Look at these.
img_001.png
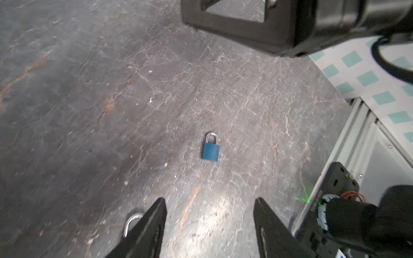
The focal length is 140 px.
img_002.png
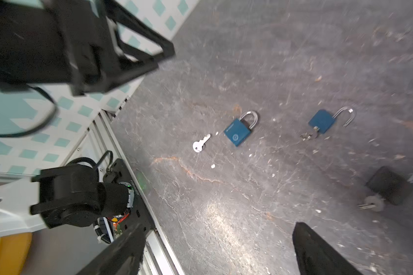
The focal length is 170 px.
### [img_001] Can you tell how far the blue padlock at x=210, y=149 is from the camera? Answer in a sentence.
The blue padlock at x=210, y=149 lies at roughly 0.221m from the camera.

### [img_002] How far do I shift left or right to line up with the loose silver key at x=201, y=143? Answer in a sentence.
The TCP must translate sideways to align with the loose silver key at x=201, y=143, by 0.031m to the left.

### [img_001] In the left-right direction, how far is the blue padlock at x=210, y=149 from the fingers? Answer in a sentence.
The left-right offset of the blue padlock at x=210, y=149 with respect to the end effector is 0.005m to the right.

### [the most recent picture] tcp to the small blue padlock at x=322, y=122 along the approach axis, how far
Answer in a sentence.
The gripper's remaining advance to be level with the small blue padlock at x=322, y=122 is 0.162m.

